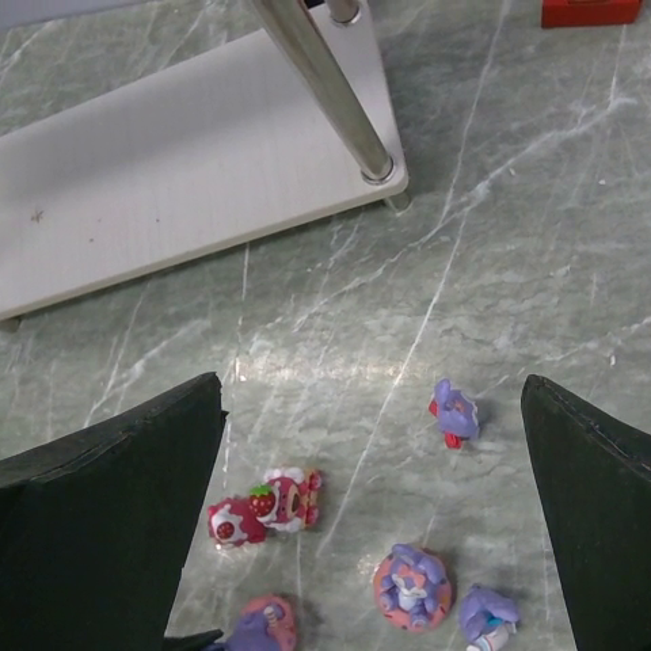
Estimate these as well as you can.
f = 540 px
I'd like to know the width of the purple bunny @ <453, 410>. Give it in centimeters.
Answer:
3.1 cm
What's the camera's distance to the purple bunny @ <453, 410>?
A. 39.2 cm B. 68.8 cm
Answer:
A.
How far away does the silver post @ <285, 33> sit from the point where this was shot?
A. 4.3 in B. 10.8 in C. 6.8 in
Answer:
B.
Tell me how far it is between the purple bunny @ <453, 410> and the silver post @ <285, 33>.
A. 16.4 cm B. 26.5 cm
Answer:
B.
